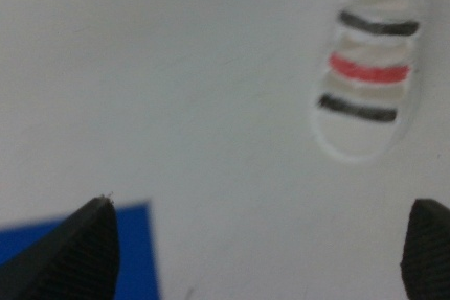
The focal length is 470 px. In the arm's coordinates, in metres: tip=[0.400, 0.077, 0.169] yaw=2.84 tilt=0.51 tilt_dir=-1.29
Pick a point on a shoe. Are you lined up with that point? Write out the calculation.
Shoe: pixel (370, 60)
Where the gripper would land: (330, 183)
Gap right in the image ≈ 0.024 m
Gap up in the image ≈ 0.068 m
Image right, in the arm's axes = (cos(yaw), sin(yaw)) = (cos(2.84), sin(2.84)) = (-0.955, 0.297)
Image up, in the arm's axes = (-sin(yaw), cos(yaw)) = (-0.297, -0.955)
Move = gap right * image right + gap up * image up = 0.024 * (-0.955, 0.297) + 0.068 * (-0.297, -0.955) = (-0.043, -0.058) m
New position = tip + move = (0.400, 0.077) + (-0.043, -0.058) = (0.357, 0.019) m
Distance to move = sqrt((-0.043)^2 + (-0.058)^2) = 0.072 m
Lined up (within 0.02 m)? 0.072 >= 0.02, so no
